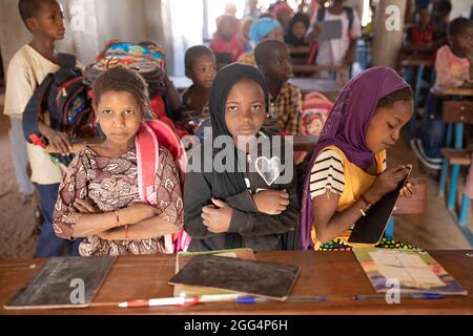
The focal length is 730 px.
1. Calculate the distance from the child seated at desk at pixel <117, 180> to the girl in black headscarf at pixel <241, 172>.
31 cm
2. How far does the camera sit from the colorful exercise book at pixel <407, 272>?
153 cm
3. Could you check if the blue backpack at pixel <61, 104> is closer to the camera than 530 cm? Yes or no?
yes
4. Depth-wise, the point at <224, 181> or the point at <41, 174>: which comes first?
the point at <224, 181>
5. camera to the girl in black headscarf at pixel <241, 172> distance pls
183 cm
